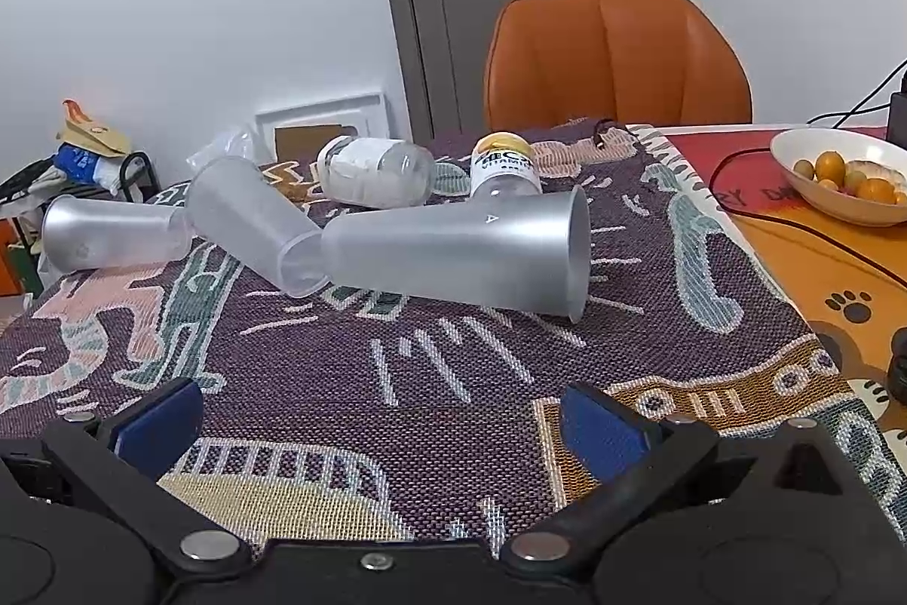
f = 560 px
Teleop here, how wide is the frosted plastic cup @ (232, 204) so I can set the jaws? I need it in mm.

Looks like 63 millimeters.

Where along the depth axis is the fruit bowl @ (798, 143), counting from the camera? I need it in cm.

45.0 centimeters, roughly.

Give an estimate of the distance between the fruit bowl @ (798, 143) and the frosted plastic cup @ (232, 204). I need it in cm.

approx 55.6 centimeters

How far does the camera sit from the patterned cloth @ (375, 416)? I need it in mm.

I'd estimate 306 millimeters.

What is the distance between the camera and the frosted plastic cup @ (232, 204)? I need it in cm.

45.1 centimeters from the camera.

